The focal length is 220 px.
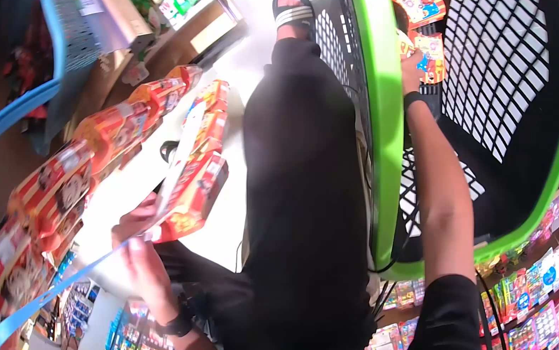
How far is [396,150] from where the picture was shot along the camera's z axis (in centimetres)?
16.0

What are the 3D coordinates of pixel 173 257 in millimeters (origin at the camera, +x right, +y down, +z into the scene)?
(-263, 200, 466)

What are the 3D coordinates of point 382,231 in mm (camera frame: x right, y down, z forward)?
(114, 62, 216)

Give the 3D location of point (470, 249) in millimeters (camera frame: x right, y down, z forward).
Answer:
(204, 79, 157)

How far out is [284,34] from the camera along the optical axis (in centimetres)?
47.7

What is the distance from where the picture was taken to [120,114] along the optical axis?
24.2cm

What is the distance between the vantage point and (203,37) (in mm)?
457

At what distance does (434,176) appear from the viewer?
8.70 inches

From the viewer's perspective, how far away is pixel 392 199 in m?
0.19

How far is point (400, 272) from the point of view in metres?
0.26

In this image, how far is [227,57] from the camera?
60.6 centimetres

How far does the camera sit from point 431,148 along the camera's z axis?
0.23 m
